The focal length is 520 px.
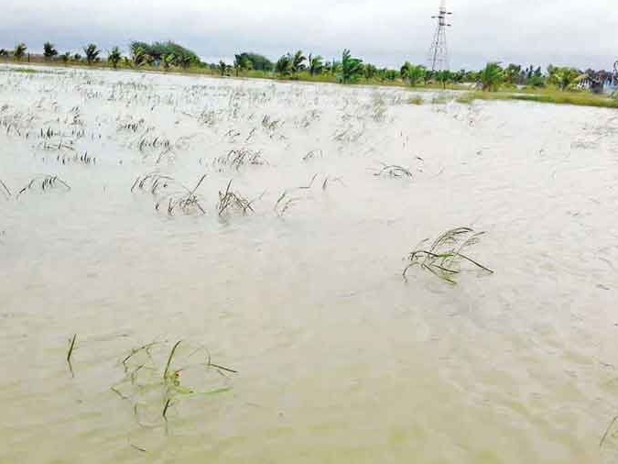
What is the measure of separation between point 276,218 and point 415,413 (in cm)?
269

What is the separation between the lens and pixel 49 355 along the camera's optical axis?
2338 mm

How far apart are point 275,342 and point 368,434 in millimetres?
760

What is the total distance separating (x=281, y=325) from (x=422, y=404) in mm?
876

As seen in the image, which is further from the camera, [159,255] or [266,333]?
[159,255]

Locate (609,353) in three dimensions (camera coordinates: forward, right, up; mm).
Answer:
(2660, 1523, -615)

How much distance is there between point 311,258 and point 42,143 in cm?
507

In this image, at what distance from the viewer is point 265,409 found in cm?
208

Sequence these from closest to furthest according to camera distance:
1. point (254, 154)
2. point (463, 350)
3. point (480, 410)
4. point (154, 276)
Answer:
1. point (480, 410)
2. point (463, 350)
3. point (154, 276)
4. point (254, 154)

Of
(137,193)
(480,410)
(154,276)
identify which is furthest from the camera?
(137,193)

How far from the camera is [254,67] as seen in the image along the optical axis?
5198 cm

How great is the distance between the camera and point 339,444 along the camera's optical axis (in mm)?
1915

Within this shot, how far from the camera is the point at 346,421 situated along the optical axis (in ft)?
6.69

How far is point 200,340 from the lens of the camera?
2551 millimetres

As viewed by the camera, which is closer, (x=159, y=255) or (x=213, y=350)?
(x=213, y=350)

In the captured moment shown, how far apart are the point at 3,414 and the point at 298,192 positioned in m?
3.84

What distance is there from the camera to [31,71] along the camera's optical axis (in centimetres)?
2587

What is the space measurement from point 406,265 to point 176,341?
180cm

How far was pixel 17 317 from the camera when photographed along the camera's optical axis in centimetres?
263

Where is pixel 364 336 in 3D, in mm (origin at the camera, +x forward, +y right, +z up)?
(2694, 288, -541)

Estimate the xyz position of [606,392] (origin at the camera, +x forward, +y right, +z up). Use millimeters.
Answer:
(2334, 1324, -715)

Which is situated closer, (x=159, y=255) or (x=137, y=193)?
(x=159, y=255)

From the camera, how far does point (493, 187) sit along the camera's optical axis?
6.12 m
